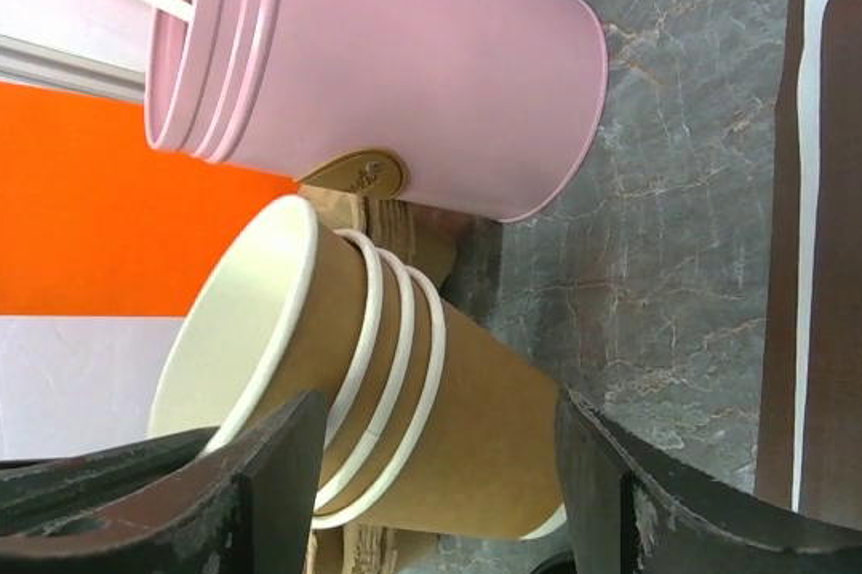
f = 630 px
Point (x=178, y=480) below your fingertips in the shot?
Yes.
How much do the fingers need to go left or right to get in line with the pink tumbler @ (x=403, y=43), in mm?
I'd say 12 mm to the left.
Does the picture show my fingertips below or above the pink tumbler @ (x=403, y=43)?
The fingertips appear below the pink tumbler @ (x=403, y=43) in the picture.
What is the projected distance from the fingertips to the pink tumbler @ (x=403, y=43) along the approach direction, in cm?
About 12.1 cm, forward only.
